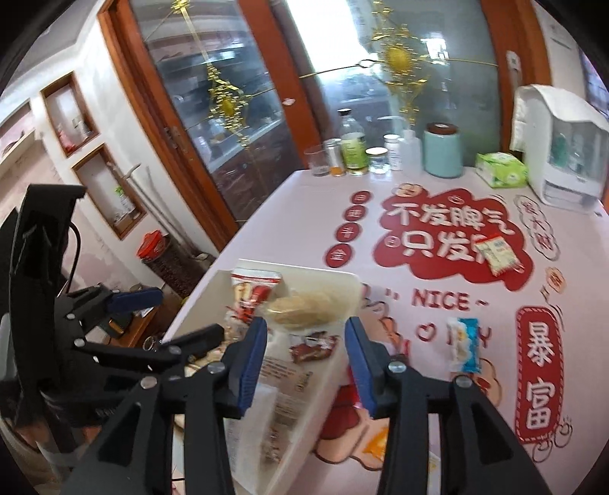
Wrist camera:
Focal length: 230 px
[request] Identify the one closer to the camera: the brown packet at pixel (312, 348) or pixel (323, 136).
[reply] The brown packet at pixel (312, 348)
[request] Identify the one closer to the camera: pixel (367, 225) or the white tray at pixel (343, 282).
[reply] The white tray at pixel (343, 282)
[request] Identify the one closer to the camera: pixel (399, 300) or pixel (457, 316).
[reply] Pixel (457, 316)
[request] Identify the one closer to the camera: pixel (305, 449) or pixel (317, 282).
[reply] Pixel (305, 449)
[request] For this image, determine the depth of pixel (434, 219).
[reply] 42.7 centimetres
